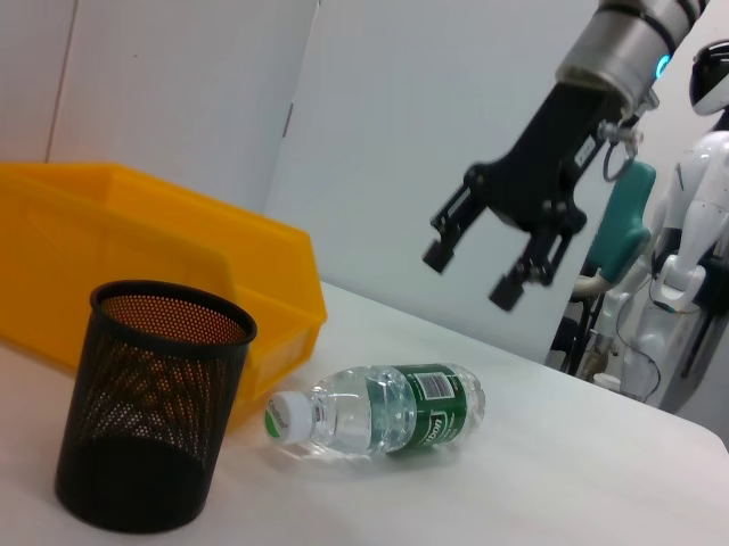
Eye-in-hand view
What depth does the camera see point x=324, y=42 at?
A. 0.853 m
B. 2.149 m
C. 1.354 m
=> A.
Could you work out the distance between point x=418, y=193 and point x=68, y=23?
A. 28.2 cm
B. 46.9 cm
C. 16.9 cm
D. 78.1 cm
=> B.
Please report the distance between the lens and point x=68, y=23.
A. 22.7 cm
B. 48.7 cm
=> B.
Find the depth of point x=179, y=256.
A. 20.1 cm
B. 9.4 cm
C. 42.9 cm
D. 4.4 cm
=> C.
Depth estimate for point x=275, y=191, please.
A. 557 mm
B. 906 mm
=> B.
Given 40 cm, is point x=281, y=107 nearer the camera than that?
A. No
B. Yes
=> A.
